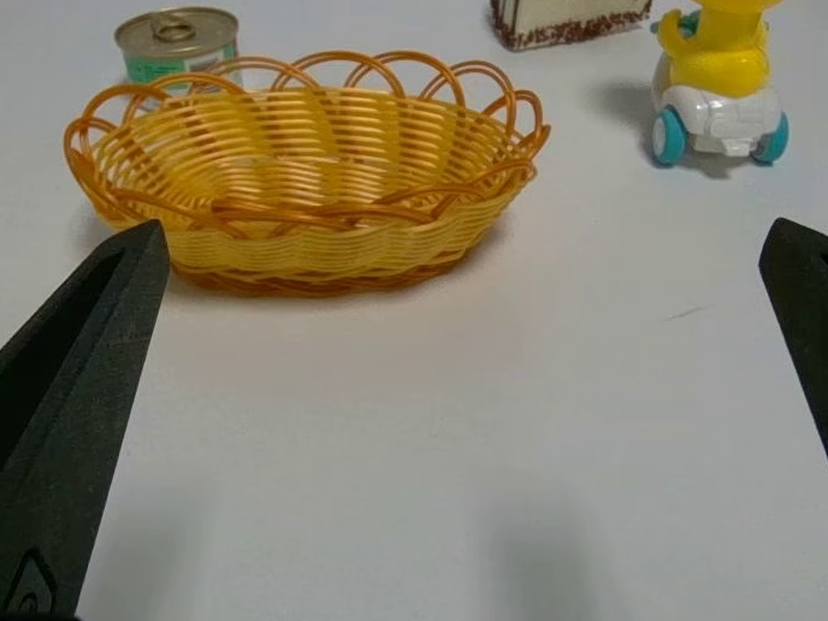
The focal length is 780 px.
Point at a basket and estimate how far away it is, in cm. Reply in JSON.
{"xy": [413, 166], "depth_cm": 33.5}
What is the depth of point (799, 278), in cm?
10.6
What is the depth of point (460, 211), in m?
0.271
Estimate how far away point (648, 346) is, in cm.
27.7
